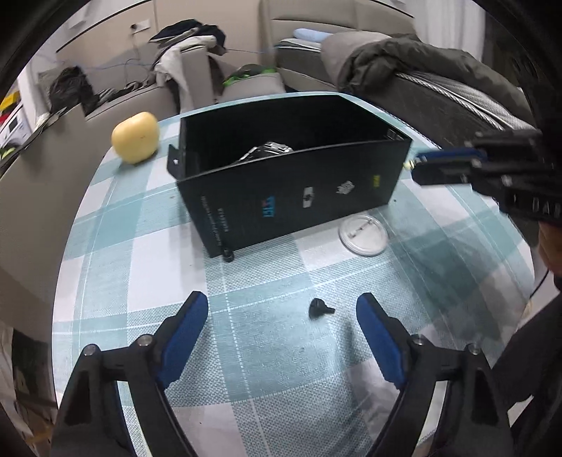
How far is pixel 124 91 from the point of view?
0.874 meters

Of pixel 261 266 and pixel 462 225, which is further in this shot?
pixel 462 225

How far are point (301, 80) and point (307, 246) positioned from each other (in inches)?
54.71

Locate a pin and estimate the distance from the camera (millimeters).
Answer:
[363,233], 170 millimeters

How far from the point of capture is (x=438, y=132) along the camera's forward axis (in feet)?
1.573

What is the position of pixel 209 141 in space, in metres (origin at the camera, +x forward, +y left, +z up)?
(0.199, 0.073, 0.101)

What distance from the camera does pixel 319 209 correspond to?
163 millimetres

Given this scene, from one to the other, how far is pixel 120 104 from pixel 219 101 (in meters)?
0.667

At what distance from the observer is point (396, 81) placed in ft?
1.718

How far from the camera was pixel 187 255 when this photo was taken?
0.162 metres

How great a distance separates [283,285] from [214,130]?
6.45 inches

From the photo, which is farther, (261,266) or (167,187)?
(167,187)

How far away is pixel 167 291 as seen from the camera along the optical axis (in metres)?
0.143

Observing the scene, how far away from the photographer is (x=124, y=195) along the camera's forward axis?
215mm

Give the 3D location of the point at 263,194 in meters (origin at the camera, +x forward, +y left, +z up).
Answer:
(0.132, 0.011, 0.028)

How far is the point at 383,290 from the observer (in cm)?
14.1

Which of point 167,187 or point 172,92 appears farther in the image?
point 172,92

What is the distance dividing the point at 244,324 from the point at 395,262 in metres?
0.123
